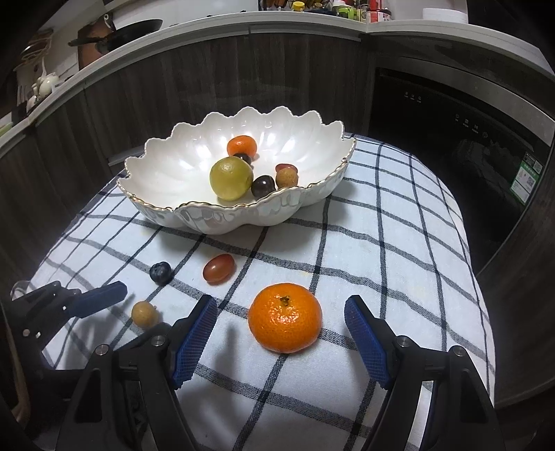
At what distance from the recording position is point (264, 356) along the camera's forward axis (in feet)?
0.413

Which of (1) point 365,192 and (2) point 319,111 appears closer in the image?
(1) point 365,192

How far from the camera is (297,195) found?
0.490 ft

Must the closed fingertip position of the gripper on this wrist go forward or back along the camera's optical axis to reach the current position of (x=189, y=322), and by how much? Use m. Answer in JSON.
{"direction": "back", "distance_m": 0.043}

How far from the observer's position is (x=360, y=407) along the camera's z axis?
9.5 cm

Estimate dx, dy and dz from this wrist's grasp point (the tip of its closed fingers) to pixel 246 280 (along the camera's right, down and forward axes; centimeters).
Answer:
(-2.9, -0.3, 4.1)

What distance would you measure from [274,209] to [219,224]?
0.043m

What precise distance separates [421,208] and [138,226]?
35.0 cm

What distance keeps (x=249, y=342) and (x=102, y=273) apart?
181 mm

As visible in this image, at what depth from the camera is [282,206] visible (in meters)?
0.155

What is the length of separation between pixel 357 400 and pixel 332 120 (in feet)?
2.518

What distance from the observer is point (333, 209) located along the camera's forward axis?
0.747 ft

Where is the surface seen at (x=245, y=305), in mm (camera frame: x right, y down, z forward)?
(-26, 50, 154)

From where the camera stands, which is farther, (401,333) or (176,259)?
(176,259)

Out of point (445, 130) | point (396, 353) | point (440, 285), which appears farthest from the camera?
point (445, 130)

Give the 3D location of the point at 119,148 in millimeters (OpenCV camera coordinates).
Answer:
(-580, -328, 556)

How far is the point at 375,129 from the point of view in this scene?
61.0 centimetres

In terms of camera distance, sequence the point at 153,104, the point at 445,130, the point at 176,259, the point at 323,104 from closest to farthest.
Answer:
the point at 176,259, the point at 445,130, the point at 153,104, the point at 323,104

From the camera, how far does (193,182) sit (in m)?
0.270

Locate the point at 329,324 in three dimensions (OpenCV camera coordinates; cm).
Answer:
(3.5, 6.0, 14.0)

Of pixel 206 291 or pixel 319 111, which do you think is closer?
pixel 206 291

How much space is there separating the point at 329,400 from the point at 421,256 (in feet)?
0.496

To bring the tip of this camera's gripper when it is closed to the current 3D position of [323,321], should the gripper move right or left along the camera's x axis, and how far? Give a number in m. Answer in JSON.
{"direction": "right", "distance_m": 0.029}

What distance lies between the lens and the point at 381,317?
13.7 centimetres

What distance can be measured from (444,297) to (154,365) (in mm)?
201

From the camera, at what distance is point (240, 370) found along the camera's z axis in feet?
0.389

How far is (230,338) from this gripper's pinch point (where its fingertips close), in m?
0.049
